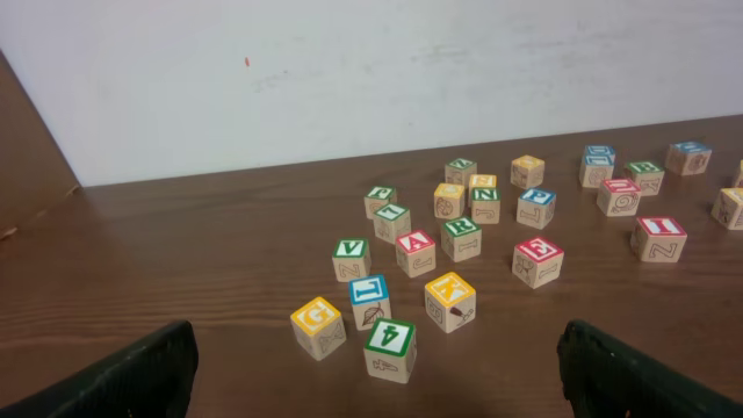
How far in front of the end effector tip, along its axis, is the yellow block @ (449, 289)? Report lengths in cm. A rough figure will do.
Approximately 17cm.
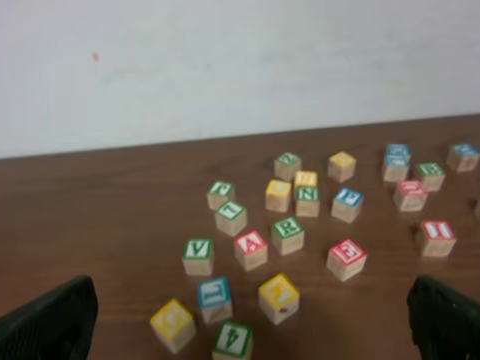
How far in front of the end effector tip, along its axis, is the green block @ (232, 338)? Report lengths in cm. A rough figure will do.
Approximately 13cm.
